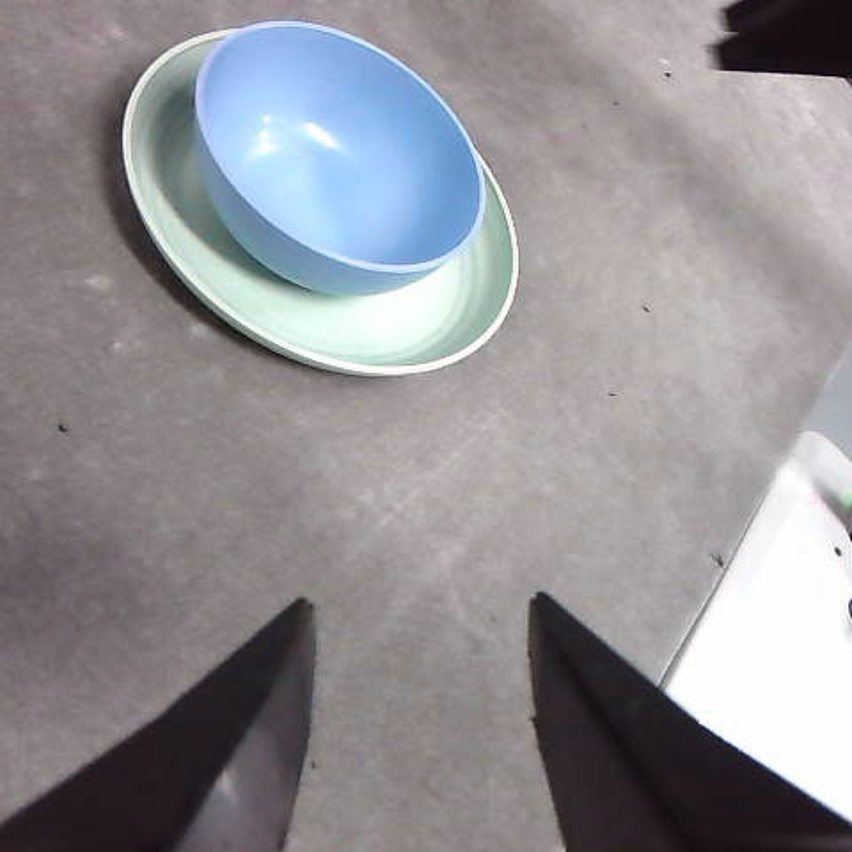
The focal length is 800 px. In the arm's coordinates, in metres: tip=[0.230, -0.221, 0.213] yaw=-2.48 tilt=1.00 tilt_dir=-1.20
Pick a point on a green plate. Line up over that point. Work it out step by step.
Green plate: pixel (430, 323)
Going straight down, the gripper lands at: (198, 804)
Offset right in the picture: about 0.081 m
Offset up in the picture: about 0.225 m
Picture right, in the arm's axes = (cos(yaw), sin(yaw)) = (cos(-2.48), sin(-2.48)) = (-0.789, -0.614)
Picture up, in the arm's axes = (-sin(yaw), cos(yaw)) = (0.614, -0.789)
Move = offset right * picture right + offset up * picture up = 0.081 * (-0.789, -0.614) + 0.225 * (0.614, -0.789) = (0.074, -0.227) m
Goal = tip + move = (0.230, -0.221) + (0.074, -0.227) = (0.304, -0.448) m
Length of the move = sqrt(0.074^2 + (-0.227)^2) = 0.239 m
Lined up already (within 0.02 m)? 0.239 >= 0.02, so no
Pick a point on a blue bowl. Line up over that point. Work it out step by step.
Blue bowl: pixel (343, 173)
Going straight down, the gripper lands at: (198, 804)
Offset right in the picture: about 0.026 m
Offset up in the picture: about 0.299 m
Picture right, in the arm's axes = (cos(yaw), sin(yaw)) = (cos(-2.48), sin(-2.48)) = (-0.789, -0.614)
Picture up, in the arm's axes = (-sin(yaw), cos(yaw)) = (0.614, -0.789)
Move = offset right * picture right + offset up * picture up = 0.026 * (-0.789, -0.614) + 0.299 * (0.614, -0.789) = (0.163, -0.252) m
Goal = tip + move = (0.230, -0.221) + (0.163, -0.252) = (0.393, -0.473) m
Length of the move = sqrt(0.163^2 + (-0.252)^2) = 0.300 m
Lined up already (within 0.02 m)? 0.300 >= 0.02, so no
